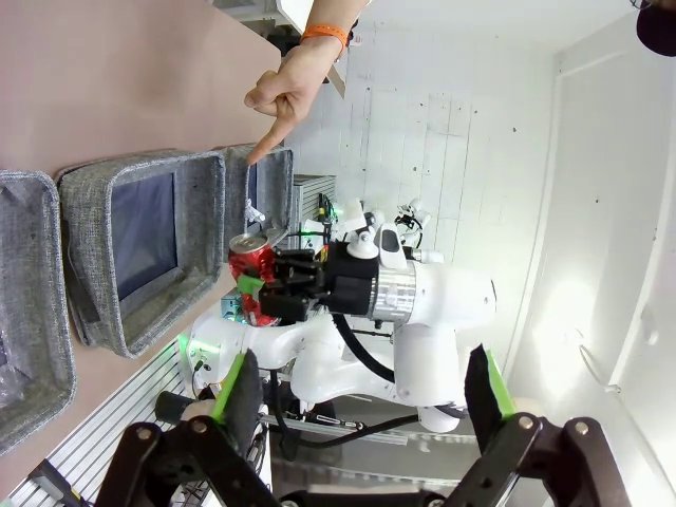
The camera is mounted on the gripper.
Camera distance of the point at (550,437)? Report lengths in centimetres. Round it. I'd estimate 9 centimetres.
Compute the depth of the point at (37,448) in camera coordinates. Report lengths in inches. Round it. Maybe 12 inches.
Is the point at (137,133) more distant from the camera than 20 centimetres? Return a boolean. true
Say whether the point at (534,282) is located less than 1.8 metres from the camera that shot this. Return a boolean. false
